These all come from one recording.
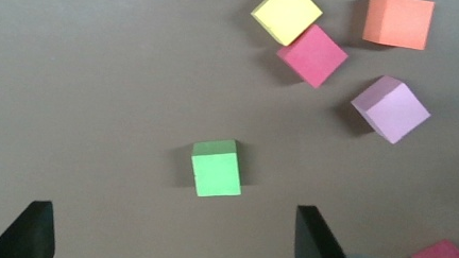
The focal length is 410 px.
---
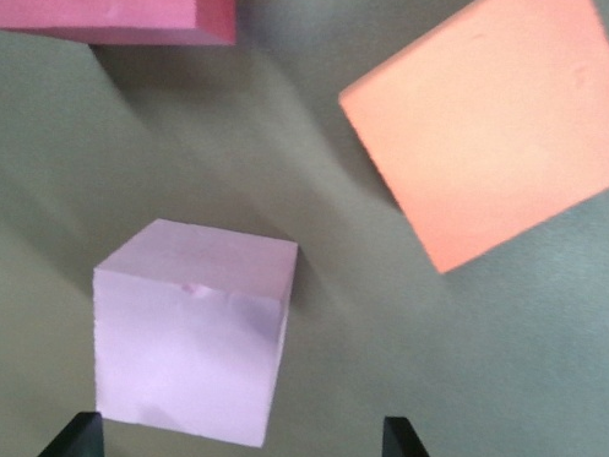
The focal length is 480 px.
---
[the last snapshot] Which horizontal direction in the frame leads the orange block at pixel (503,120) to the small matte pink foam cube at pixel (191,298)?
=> left
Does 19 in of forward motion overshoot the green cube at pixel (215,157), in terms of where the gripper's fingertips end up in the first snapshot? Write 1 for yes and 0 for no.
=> 1
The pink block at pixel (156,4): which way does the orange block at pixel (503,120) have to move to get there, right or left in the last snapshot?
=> left
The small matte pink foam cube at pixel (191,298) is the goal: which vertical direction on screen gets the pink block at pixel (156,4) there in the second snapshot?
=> down
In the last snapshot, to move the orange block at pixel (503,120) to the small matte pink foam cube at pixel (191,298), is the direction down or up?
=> down
